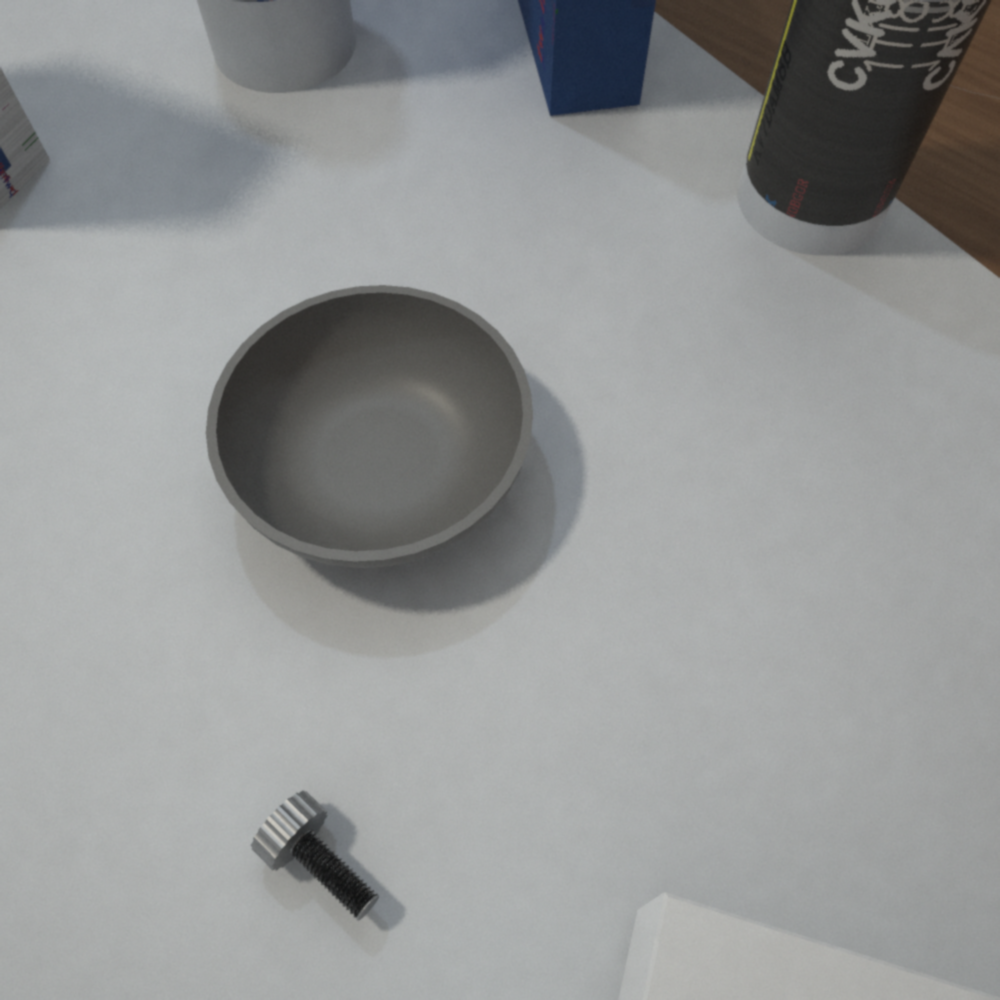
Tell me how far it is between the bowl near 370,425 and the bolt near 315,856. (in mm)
134 millimetres
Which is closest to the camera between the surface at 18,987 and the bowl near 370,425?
the surface at 18,987
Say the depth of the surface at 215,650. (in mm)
278 millimetres
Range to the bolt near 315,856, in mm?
239 millimetres
